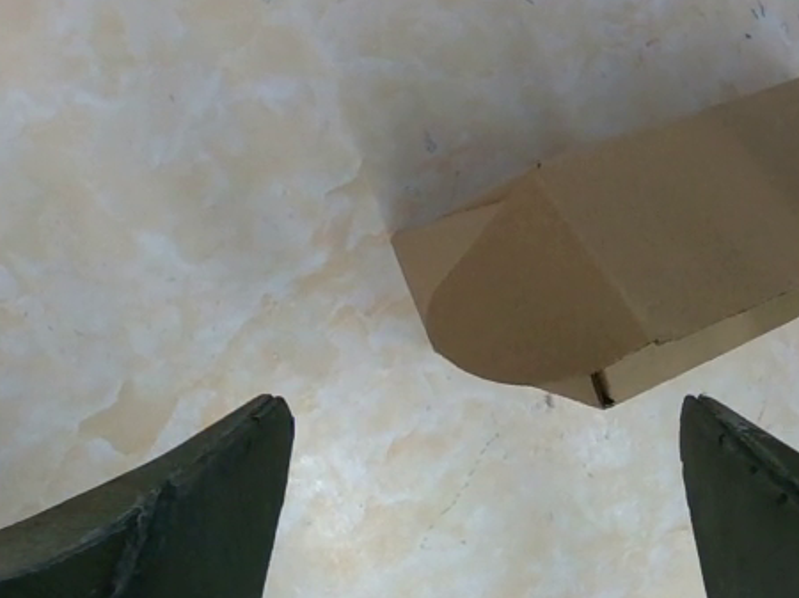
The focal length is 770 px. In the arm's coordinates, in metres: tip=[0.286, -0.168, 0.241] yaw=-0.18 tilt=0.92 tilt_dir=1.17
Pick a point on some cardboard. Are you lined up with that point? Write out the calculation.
Cardboard: at (672, 238)
Where the gripper would land, going straight down: (353, 367)
Gap right in the image ≈ 0.054 m
Gap up in the image ≈ 0.038 m
Image right, in the arm's axes = (cos(yaw), sin(yaw)) = (cos(-0.18), sin(-0.18)) = (0.984, -0.179)
Image up, in the arm's axes = (-sin(yaw), cos(yaw)) = (0.179, 0.984)
Move = gap right × image right + gap up × image up = 0.054 × (0.984, -0.179) + 0.038 × (0.179, 0.984) = (0.060, 0.028) m
Target = tip + move = (0.286, -0.168) + (0.060, 0.028) = (0.346, -0.140) m
Length of the move = √(0.060² + 0.028²) = 0.066 m
Lined up (within 0.02 m)? 0.066 ≥ 0.02, so no
